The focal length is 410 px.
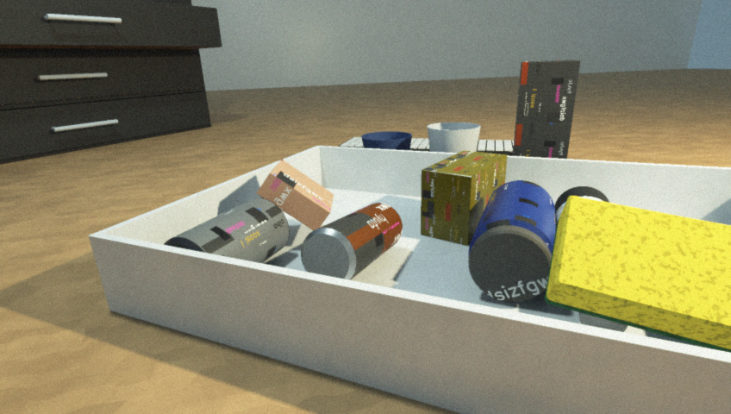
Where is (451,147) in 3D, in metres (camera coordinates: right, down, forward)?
(0.131, -0.090, 0.623)

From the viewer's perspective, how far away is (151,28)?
3.652 feet

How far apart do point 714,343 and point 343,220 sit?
10.67 inches

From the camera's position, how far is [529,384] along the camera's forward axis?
22.8 cm

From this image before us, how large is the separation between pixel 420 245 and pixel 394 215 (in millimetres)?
62

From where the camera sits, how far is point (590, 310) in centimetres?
26.8

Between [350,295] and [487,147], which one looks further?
[487,147]

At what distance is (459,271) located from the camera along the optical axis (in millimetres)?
416

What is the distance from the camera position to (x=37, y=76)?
1.016m

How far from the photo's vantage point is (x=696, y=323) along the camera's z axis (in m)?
0.235

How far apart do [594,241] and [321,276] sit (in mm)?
180

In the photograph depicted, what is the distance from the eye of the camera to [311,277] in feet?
0.884

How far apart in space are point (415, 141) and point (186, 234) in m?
0.722

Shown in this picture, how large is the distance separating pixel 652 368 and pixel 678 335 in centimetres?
7.8

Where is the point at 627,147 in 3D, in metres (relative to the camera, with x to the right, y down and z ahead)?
(0.604, -0.136, 0.937)

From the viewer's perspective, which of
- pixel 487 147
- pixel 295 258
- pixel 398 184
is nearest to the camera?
pixel 295 258

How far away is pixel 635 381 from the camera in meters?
0.204

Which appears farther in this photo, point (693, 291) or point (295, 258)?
point (295, 258)

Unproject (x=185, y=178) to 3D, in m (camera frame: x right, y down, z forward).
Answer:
(-0.356, -0.055, 0.807)

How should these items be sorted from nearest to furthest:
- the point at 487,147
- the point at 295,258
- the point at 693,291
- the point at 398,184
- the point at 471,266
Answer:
the point at 693,291 → the point at 471,266 → the point at 295,258 → the point at 398,184 → the point at 487,147

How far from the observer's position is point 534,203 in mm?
395

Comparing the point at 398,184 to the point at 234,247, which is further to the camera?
the point at 398,184

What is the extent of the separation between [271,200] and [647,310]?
0.353m
